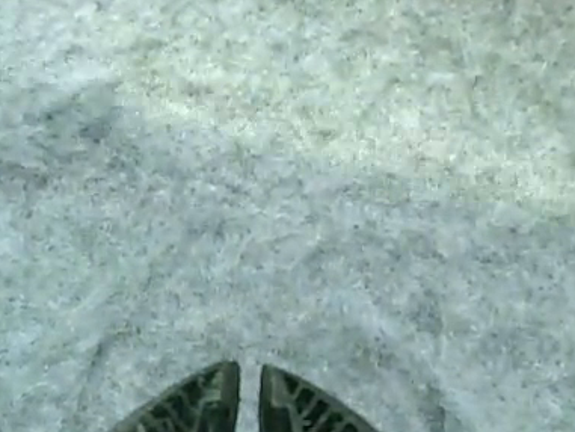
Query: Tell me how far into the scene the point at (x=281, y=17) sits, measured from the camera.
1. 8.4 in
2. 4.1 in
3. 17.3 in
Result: 1
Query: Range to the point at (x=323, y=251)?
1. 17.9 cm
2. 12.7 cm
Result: 1
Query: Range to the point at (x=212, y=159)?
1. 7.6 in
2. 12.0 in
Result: 1
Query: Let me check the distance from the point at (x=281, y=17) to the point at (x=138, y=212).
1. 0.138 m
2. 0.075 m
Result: 2
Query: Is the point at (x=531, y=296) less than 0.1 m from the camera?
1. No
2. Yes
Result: 1
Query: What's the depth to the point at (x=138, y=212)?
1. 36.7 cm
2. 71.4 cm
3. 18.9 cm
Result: 3
